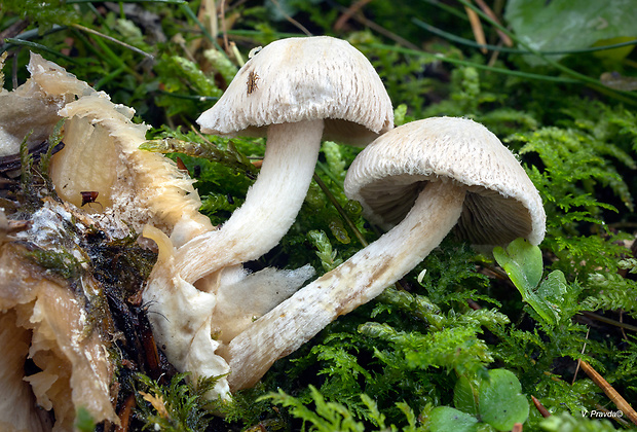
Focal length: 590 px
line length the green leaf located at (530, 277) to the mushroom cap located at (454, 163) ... 2.6 centimeters.
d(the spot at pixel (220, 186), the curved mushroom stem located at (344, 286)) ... 3.7 centimeters.
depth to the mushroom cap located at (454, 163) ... 8.5 centimeters.
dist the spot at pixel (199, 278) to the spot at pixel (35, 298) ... 2.4 centimeters.
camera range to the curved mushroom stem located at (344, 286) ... 9.4 centimeters.
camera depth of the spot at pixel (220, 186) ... 11.7 centimeters.
